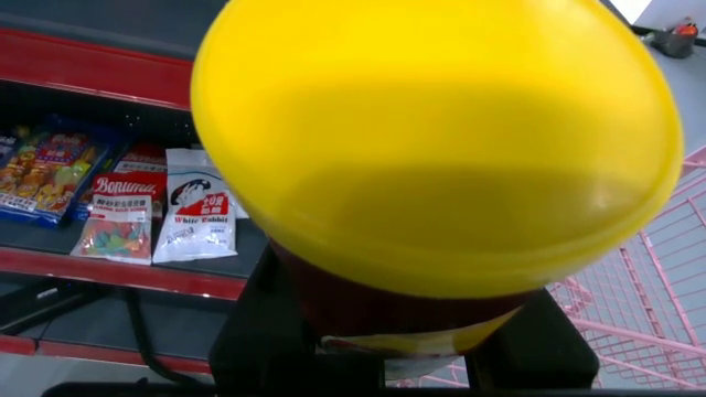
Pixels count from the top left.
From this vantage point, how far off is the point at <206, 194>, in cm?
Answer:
65.3 centimeters
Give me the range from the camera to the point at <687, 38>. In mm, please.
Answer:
2739 millimeters
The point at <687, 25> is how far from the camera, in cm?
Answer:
280.4 centimeters
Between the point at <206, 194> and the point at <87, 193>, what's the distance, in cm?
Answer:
21.5 centimeters
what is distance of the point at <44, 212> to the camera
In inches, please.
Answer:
23.9 inches
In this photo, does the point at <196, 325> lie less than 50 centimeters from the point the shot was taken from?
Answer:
no
